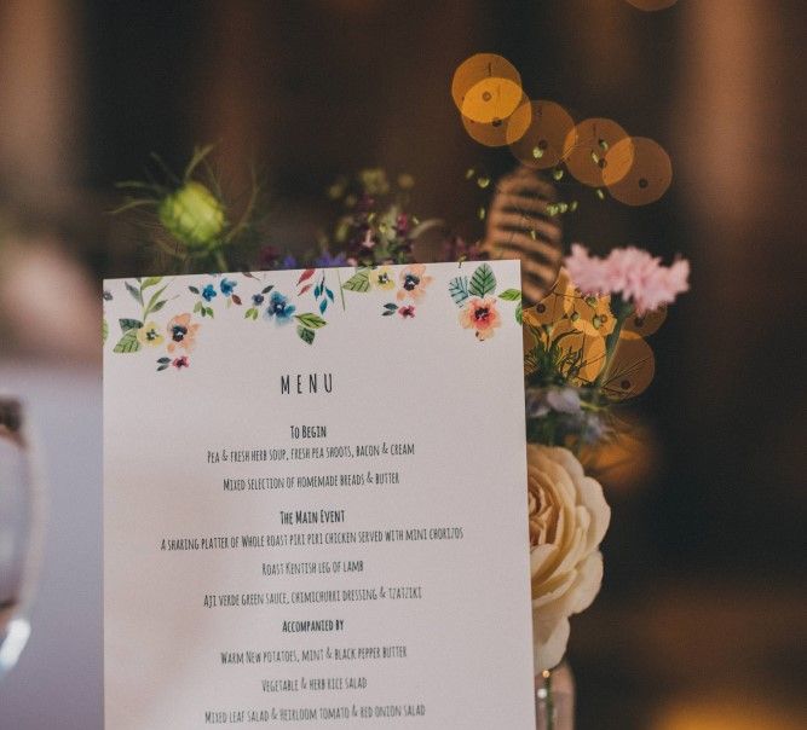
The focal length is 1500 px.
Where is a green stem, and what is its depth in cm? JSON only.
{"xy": [614, 342], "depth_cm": 56.4}
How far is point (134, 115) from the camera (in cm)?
78.4
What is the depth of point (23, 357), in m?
0.685
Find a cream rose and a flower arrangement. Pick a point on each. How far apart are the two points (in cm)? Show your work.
Cream rose: pixel (561, 546), depth ≈ 53.6 cm
Flower arrangement: pixel (555, 343), depth ≈ 55.8 cm
Difference in the image plane ≈ 7.3 cm
Depth difference = 55.8 − 53.6 = 2.2 cm
Straight-line distance = √(difference in the image plane² + depth difference²) = √(7.3² + 2.2²) = 7.6 cm
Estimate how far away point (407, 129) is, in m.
0.822
